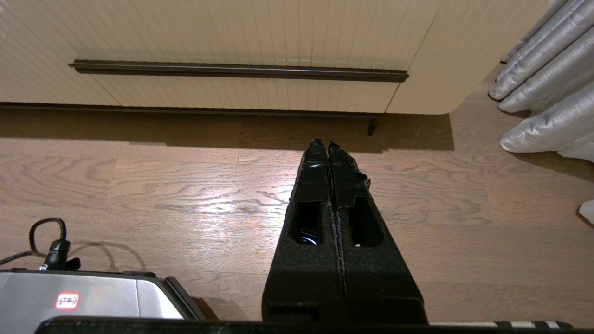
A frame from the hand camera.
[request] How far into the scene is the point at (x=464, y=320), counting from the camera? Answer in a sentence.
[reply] In this image, the depth of the point at (x=464, y=320) is roughly 617 mm.
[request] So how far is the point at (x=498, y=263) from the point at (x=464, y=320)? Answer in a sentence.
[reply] From the point at (x=498, y=263) to the point at (x=464, y=320) it is 150 mm.
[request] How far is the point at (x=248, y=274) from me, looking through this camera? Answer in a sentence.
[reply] From the viewpoint of this photo, the point at (x=248, y=274) is 658 mm away.
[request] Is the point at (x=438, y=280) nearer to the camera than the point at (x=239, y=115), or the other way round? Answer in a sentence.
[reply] Checking the point at (x=239, y=115) against the point at (x=438, y=280), the one with less depth is the point at (x=438, y=280).
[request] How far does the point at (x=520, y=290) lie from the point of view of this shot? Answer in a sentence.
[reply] Along the camera's viewing axis, the point at (x=520, y=290) is 635 mm out.
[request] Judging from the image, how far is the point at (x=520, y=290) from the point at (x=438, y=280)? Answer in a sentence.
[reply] From the point at (x=520, y=290) to the point at (x=438, y=280) it is 174 mm.
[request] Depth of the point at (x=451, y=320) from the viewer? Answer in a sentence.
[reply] In camera coordinates, the point at (x=451, y=320) has a depth of 616 mm.
